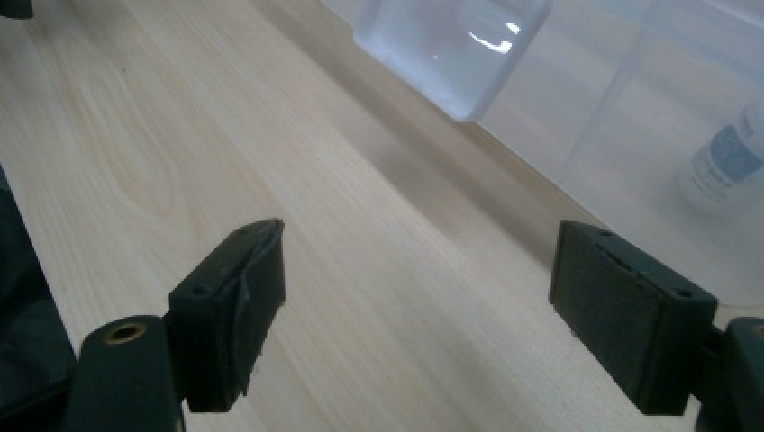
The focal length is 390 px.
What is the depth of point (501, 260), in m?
0.17
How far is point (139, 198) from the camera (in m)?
0.20
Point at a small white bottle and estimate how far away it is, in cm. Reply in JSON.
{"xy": [719, 180], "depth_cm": 15.9}
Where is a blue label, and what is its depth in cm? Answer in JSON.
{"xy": [734, 157], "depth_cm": 15.0}
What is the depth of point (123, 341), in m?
0.06
